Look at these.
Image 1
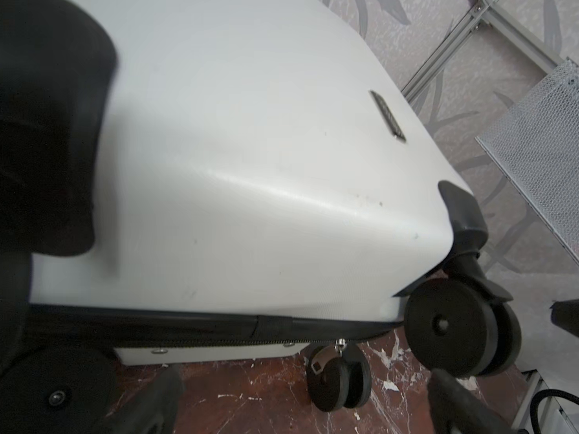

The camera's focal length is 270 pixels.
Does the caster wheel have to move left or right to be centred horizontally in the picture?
left
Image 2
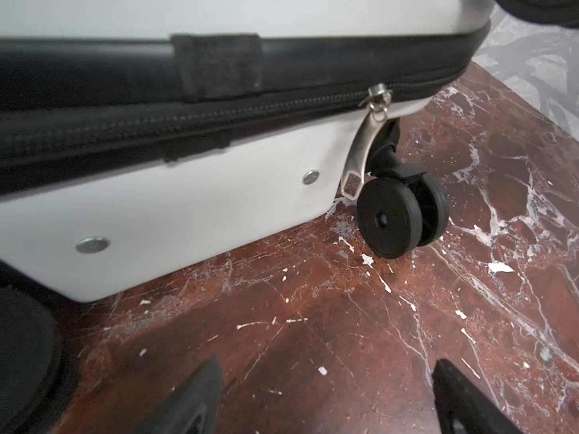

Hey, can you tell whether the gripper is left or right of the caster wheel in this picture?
left
